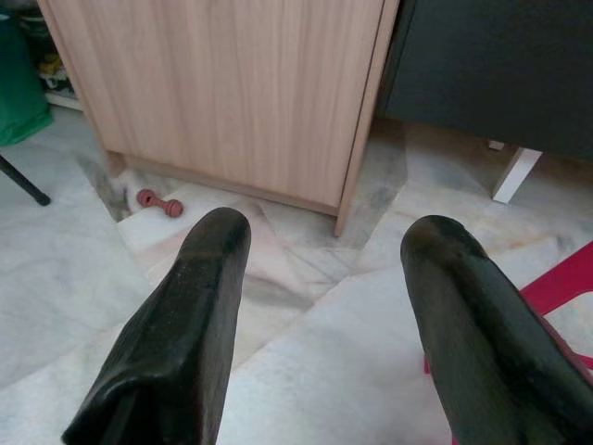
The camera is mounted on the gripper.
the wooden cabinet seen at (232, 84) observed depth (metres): 0.651
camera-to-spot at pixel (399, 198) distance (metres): 0.955
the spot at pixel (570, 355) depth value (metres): 0.059
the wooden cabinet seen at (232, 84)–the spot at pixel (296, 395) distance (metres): 0.538
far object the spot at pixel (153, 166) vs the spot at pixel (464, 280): spot at pixel (153, 166)
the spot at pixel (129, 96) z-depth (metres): 0.735
